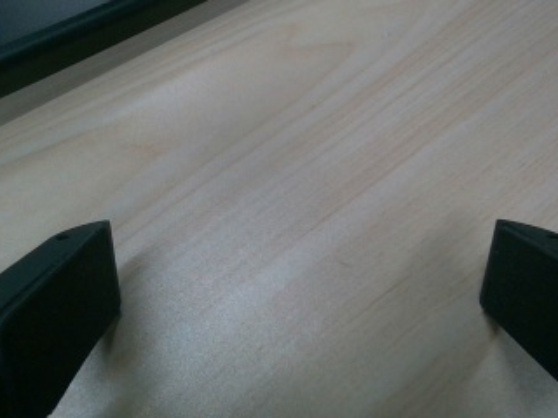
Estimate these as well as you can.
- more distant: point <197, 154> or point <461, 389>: point <197, 154>
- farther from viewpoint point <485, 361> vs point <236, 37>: point <236, 37>
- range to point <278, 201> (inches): 4.6
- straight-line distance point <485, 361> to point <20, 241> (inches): 5.2
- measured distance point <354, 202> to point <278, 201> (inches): 0.9
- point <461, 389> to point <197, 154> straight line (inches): 3.9
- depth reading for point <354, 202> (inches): 4.6
